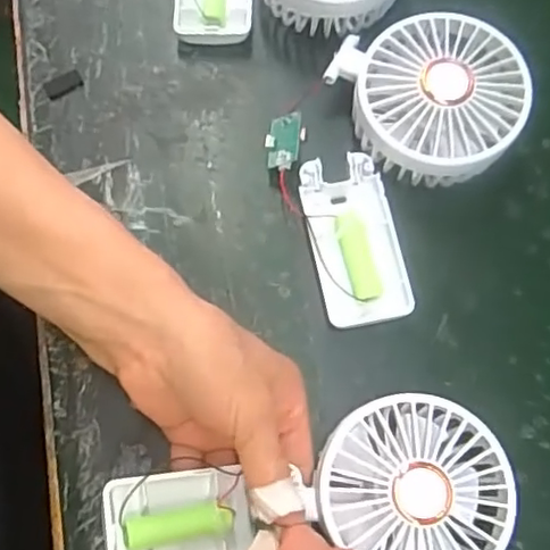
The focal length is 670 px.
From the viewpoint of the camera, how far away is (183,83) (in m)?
0.405

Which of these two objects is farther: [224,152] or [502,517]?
[224,152]

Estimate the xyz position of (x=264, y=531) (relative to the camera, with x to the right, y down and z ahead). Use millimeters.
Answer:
(-6, 113, 289)

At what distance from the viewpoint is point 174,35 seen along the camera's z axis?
412mm

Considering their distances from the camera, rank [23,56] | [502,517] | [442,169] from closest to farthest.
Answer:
[502,517] < [442,169] < [23,56]

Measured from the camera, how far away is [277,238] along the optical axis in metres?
0.380

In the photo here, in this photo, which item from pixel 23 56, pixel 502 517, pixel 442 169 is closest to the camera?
pixel 502 517

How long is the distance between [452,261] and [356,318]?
66 mm

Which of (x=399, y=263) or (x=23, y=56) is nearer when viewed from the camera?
(x=399, y=263)

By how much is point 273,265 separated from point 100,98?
0.145 metres

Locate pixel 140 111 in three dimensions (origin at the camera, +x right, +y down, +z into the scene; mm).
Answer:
(-81, -94, 398)

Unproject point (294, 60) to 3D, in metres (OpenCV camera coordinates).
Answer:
(0.010, -0.125, 0.412)

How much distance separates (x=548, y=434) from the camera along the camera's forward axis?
1.159 ft

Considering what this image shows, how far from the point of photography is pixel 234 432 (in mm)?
283

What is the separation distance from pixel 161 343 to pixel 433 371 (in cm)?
15.0

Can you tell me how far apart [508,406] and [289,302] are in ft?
0.411

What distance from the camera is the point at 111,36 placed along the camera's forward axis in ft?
1.357

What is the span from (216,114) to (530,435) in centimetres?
24.5

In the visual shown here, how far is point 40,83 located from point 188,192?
0.113 metres

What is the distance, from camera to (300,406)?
1.036 ft

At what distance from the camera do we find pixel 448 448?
1.004 feet

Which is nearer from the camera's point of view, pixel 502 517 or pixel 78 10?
pixel 502 517

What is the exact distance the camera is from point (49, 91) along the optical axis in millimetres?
400
